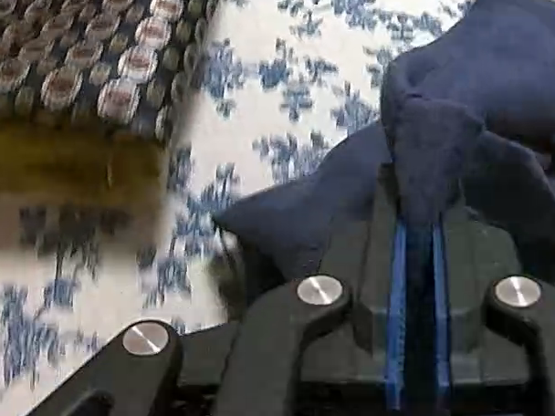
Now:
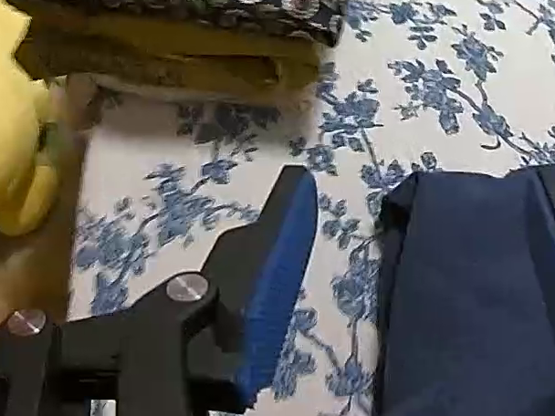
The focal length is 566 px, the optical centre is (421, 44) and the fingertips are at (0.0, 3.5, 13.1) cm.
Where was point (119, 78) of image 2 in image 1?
out of view
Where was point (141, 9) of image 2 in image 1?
out of view
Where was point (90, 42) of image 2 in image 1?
out of view
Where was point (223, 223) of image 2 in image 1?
[68, 356]
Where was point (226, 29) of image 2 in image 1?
[44, 131]
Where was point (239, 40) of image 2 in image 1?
[59, 144]
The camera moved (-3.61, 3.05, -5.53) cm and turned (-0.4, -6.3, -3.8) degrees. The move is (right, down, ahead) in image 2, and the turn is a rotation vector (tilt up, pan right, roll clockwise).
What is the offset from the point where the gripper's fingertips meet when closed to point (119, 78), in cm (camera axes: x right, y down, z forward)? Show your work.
In image 1: out of view, so can't triangulate
Depth ≈ 25.4 cm
Right of the camera ≈ -15.1 cm
Down from the camera ≈ 1.7 cm
From the fingertips = (right, down, depth) - fingertips = (-15.1, 1.7, 25.4) - (0.0, 3.5, 13.1) = (-15.1, -1.8, 12.3) cm
Between the fingers? no
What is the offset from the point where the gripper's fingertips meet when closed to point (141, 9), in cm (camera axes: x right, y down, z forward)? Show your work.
In image 1: out of view, so can't triangulate
Depth ≈ 23.4 cm
Right of the camera ≈ -12.7 cm
Down from the camera ≈ -1.6 cm
From the fingertips = (right, down, depth) - fingertips = (-12.7, -1.6, 23.4) - (0.0, 3.5, 13.1) = (-12.7, -5.1, 10.3) cm
Between the fingers? no
